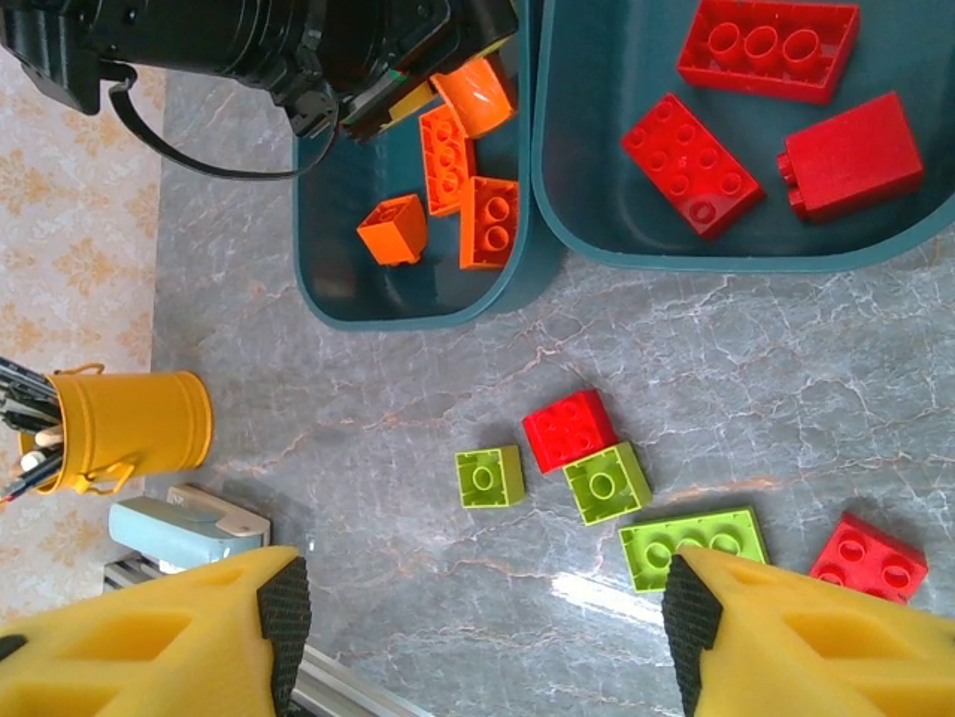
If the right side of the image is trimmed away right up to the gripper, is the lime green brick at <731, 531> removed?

yes

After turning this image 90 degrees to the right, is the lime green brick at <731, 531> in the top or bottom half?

bottom

